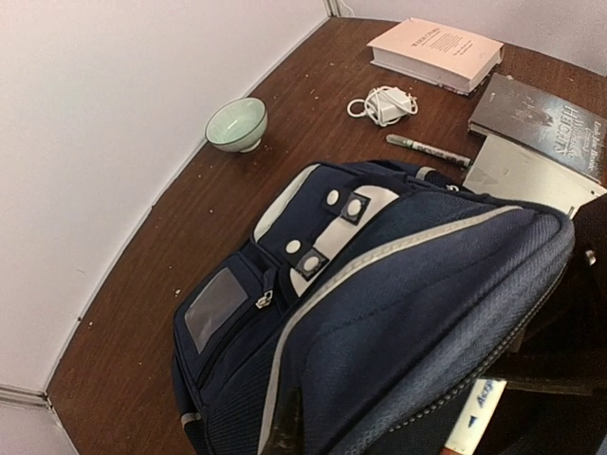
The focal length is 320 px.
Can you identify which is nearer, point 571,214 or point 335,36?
point 571,214

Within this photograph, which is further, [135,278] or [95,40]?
[135,278]

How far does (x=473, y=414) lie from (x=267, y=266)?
0.236m

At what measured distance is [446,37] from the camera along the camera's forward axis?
1.598 ft

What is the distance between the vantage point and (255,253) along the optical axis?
0.327 meters

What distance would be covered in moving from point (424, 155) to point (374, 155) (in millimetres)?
74

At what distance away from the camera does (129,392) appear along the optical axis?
0.388 meters

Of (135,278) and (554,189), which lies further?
(135,278)

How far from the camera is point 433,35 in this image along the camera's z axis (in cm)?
49.8

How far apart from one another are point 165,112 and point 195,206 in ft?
0.626

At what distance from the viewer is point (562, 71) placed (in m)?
0.435

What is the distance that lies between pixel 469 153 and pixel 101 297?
0.654m

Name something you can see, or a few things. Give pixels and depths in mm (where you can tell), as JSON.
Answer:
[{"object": "white charger cable", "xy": [383, 104]}, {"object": "fabric", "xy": [398, 303]}, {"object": "pen", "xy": [427, 151], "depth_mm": 424}, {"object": "pale bowl", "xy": [236, 124], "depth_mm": 531}, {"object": "pink book", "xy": [436, 52], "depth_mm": 468}]

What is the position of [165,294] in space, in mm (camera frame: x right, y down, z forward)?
(-223, 87, 448)

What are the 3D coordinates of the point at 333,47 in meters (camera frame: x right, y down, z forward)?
(0.048, -0.424, 0.628)

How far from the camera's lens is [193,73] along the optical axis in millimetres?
523

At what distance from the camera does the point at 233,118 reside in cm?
53.0

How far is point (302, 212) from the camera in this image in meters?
0.315
